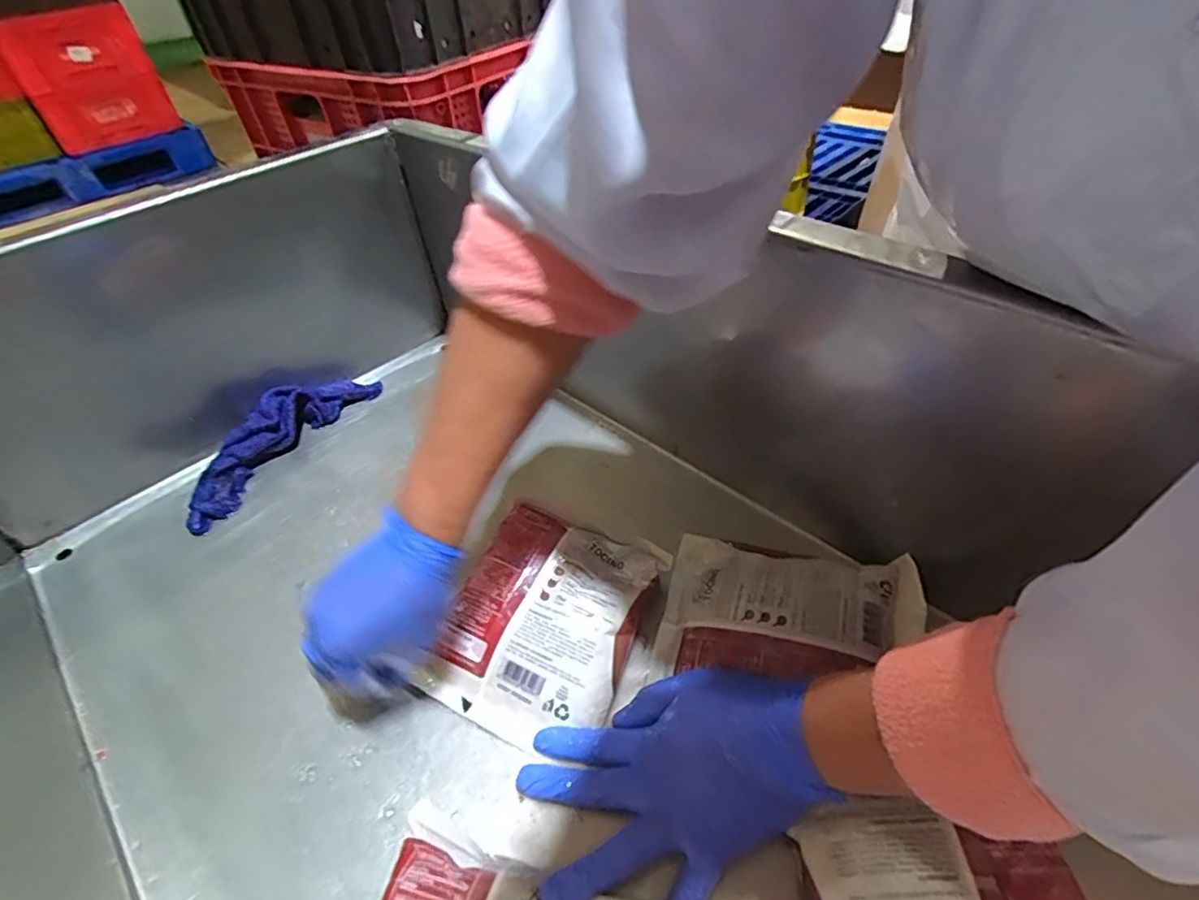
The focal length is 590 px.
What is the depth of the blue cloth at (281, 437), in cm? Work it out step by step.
Endpoints: (191, 534), (379, 381)
Real span: about 24.0 cm
Span in the image = sqrt((379 - 191)^2 + (534 - 381)^2) = 242 px
Depth = focal length * real span / span in the image = 590 * 24.0 / 242 = 58.5 cm
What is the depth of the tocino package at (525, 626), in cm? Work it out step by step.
Endpoints: (595, 532), (491, 734)
Real span: about 16.2 cm
Span in the image = sqrt((595 - 491)^2 + (734 - 532)^2) = 227 px
Depth = focal length * real span / span in the image = 590 * 16.2 / 227 = 42.1 cm
